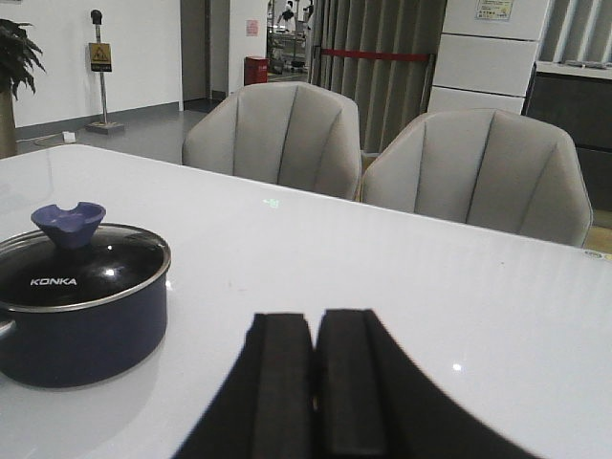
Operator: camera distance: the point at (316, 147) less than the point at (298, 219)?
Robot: No
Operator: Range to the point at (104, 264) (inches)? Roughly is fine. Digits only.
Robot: 17
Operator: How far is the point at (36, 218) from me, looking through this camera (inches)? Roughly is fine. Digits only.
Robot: 17
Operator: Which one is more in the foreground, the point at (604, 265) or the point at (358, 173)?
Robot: point at (604, 265)
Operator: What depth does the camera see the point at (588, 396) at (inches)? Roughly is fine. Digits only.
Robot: 19
